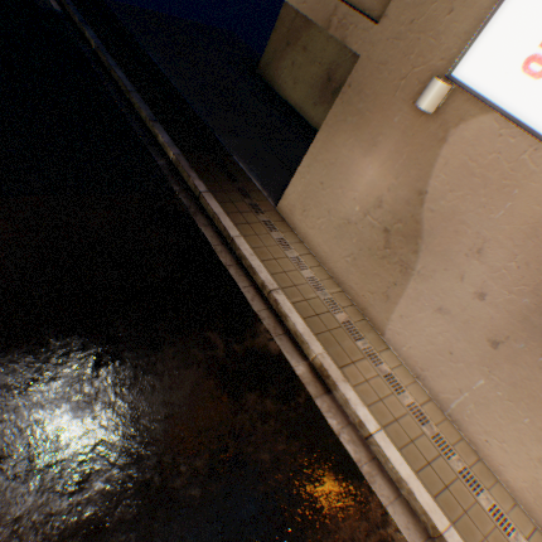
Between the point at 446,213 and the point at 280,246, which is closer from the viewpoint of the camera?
the point at 446,213

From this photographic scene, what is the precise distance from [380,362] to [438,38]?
16.4 ft

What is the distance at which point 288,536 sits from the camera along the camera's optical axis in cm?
458

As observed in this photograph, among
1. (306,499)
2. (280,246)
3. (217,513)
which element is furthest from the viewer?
(280,246)

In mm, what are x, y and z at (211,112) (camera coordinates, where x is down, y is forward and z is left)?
(-4412, 11381, 1738)

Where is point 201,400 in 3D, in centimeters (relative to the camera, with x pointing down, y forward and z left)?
(174, 527, 96)

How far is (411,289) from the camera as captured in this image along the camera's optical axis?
7.08 meters

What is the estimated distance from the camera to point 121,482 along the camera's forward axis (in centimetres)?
414

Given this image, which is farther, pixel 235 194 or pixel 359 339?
pixel 235 194

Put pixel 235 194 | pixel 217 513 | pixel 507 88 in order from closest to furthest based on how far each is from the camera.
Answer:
pixel 217 513 → pixel 507 88 → pixel 235 194

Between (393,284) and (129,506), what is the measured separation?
17.6ft

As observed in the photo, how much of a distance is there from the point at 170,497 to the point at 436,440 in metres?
4.18

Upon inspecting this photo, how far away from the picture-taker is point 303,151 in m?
12.1

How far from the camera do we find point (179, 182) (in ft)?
28.4

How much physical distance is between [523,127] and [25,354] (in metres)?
6.76

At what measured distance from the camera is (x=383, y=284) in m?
7.45

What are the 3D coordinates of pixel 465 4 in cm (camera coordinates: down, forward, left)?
(-360, 602, -258)

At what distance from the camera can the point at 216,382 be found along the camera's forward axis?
5574 millimetres

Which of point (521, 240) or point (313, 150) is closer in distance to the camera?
point (521, 240)

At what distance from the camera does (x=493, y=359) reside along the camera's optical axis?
6.28 meters

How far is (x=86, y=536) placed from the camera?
3.66 m

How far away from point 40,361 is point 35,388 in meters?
0.38

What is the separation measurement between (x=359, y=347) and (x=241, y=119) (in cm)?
787
